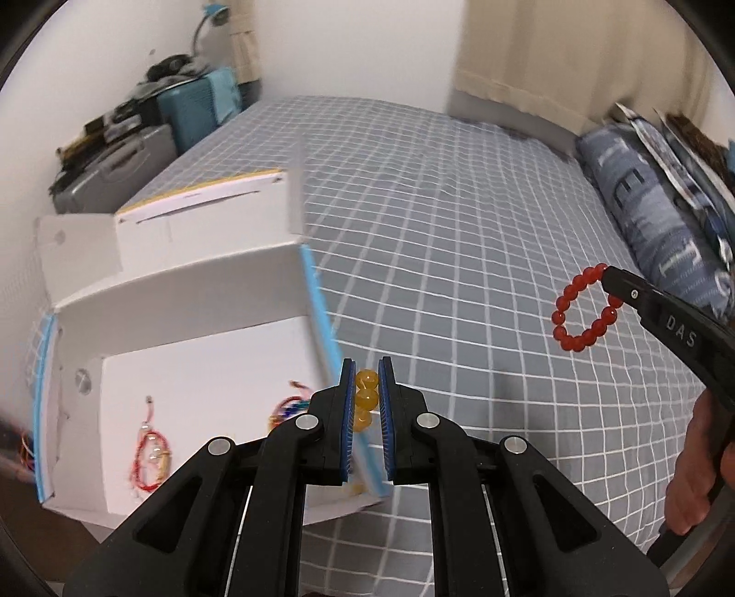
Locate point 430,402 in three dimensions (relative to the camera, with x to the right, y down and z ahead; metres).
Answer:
(0.072, 0.112, 0.295)

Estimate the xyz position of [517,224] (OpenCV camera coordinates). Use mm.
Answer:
(350, -179, 568)

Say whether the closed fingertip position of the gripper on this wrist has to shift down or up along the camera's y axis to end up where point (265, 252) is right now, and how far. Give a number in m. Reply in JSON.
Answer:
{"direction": "up", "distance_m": 0.082}

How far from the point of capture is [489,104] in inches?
33.33

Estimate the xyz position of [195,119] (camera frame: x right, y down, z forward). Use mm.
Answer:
(-619, -665, 729)

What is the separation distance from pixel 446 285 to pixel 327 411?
0.358 meters

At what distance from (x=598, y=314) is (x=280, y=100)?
51.62 inches

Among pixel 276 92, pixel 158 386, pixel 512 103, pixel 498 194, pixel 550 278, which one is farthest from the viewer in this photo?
pixel 276 92

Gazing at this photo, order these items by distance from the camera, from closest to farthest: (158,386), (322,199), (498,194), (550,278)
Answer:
(158,386), (550,278), (322,199), (498,194)

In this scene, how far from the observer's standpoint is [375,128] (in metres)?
0.821

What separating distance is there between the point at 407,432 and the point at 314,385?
0.239m

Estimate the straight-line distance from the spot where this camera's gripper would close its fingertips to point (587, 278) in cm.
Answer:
18.1

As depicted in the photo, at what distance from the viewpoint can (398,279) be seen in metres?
0.412

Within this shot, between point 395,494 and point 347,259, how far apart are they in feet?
1.079

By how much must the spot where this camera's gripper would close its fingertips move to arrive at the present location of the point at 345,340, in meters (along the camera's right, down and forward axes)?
(-0.024, 0.011, 0.207)

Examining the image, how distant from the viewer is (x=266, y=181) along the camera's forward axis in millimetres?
434

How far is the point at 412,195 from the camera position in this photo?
0.589 metres

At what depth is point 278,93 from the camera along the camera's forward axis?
983mm

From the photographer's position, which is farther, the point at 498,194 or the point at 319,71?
the point at 319,71

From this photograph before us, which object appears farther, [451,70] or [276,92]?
[276,92]

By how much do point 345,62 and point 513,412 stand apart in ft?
4.133

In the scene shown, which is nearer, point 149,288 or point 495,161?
point 149,288

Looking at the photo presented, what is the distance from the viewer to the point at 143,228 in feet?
1.232

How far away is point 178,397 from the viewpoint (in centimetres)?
26.5

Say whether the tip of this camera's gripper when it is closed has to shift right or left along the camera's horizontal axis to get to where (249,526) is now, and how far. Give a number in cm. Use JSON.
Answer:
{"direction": "left", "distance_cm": 2.2}

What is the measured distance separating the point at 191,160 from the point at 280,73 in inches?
25.03

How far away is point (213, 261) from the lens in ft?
0.788
